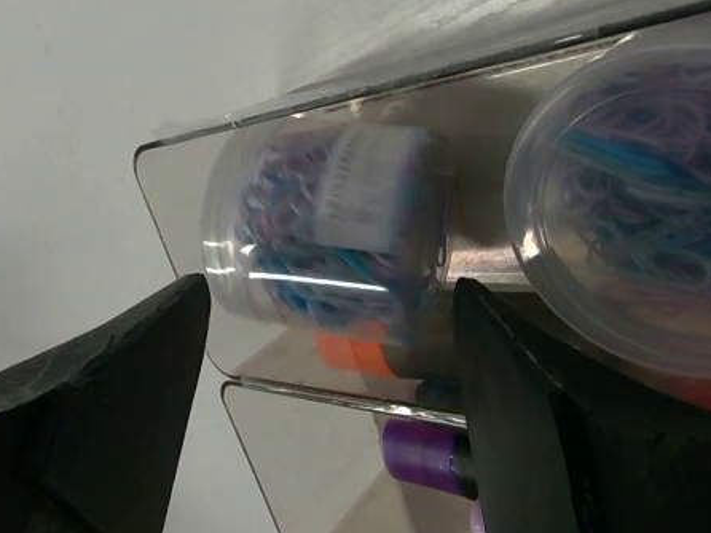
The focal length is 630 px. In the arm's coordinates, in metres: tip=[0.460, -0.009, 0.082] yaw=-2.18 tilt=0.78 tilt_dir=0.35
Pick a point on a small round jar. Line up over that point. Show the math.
Small round jar: at (322, 208)
Spot straight below the gripper: (342, 281)
Offset right in the picture ~ -0.007 m
Offset up in the picture ~ 0.017 m
Picture right, in the arm's axes = (cos(yaw), sin(yaw)) = (cos(-2.18), sin(-2.18)) = (-0.572, -0.820)
Picture up, in the arm's axes = (-sin(yaw), cos(yaw)) = (0.820, -0.572)
Move = offset right * picture right + offset up * picture up = -0.007 * (-0.572, -0.820) + 0.017 * (0.820, -0.572) = (0.018, -0.004) m
New position = tip + move = (0.460, -0.009) + (0.018, -0.004) = (0.478, -0.013) m
Length of the move = sqrt(0.018**2 + (-0.004)**2) = 0.018 m
Lined up before moving (within 0.02 m)? 0.018 < 0.02, so yes
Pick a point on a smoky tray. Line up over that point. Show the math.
Smoky tray: at (171, 198)
Spot straight below the gripper: (342, 281)
Offset right in the picture ~ -0.146 m
Offset up in the picture ~ -0.039 m, after correcting for the viewing angle (in raw pixels, the point is above the landing spot)
Picture right, in the arm's axes = (cos(yaw), sin(yaw)) = (cos(-2.18), sin(-2.18)) = (-0.572, -0.820)
Picture up, in the arm's axes = (-sin(yaw), cos(yaw)) = (0.820, -0.572)
Move = offset right * picture right + offset up * picture up = -0.146 * (-0.572, -0.820) + (-0.039) * (0.820, -0.572) = (0.052, 0.142) m
New position = tip + move = (0.460, -0.009) + (0.052, 0.142) = (0.512, 0.133) m
Length of the move = sqrt(0.052**2 + 0.142**2) = 0.151 m
Lined up before moving (within 0.02 m)? 0.151 >= 0.02, so no
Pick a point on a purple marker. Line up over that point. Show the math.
Purple marker: at (426, 452)
Spot straight below the gripper: (342, 281)
Offset right in the picture ~ 0.002 m
Offset up in the picture ~ -0.092 m
Picture right, in the arm's axes = (cos(yaw), sin(yaw)) = (cos(-2.18), sin(-2.18)) = (-0.572, -0.820)
Picture up, in the arm's axes = (-sin(yaw), cos(yaw)) = (0.820, -0.572)
Move = offset right * picture right + offset up * picture up = 0.002 * (-0.572, -0.820) + (-0.092) * (0.820, -0.572) = (-0.077, 0.051) m
New position = tip + move = (0.460, -0.009) + (-0.077, 0.051) = (0.383, 0.042) m
Length of the move = sqrt((-0.077)**2 + 0.051**2) = 0.092 m
Lined up before moving (within 0.02 m)? 0.092 >= 0.02, so no
